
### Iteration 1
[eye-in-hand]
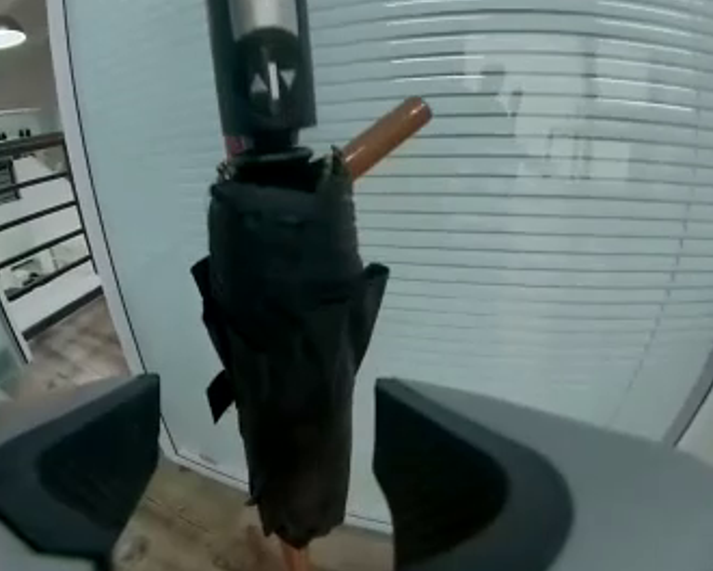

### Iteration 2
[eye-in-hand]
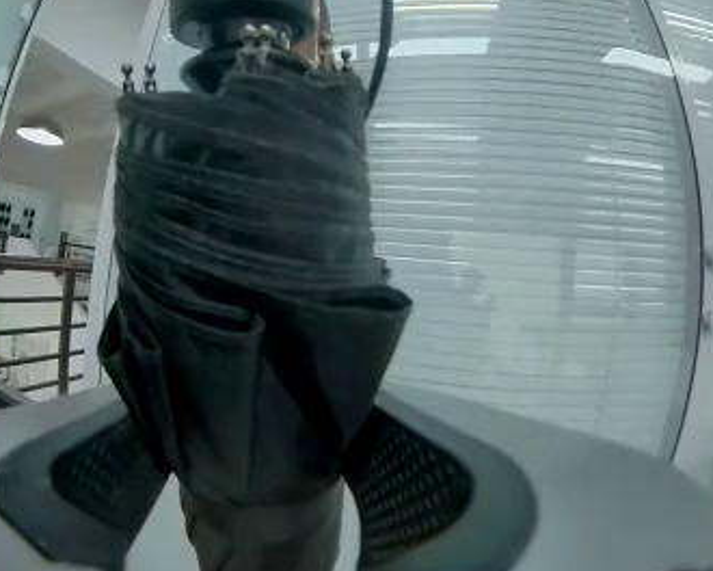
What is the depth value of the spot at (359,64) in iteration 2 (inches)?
19.5in.
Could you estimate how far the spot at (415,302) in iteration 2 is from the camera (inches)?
19.4in.
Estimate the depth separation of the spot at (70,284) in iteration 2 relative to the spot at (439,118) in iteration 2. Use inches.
42.8in.
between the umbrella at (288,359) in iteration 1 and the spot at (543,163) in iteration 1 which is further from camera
The spot at (543,163) in iteration 1.
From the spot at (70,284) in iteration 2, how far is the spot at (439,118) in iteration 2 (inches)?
88.1in.
